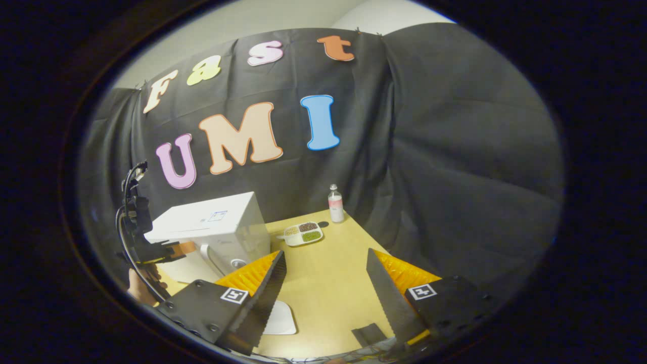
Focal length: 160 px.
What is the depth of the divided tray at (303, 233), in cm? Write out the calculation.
Real span ≈ 16.3 cm
Edge pixels: (282, 239), (321, 229)
Apparent span = √((321 − 282)² + (239 − 229)²) = 40 px
Distance from the camera = focal length × real span ÷ apparent span = 160 × 16.3 ÷ 40 = 65.2 cm
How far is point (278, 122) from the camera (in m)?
0.64
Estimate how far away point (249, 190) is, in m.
0.69
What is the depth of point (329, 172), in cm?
77.0
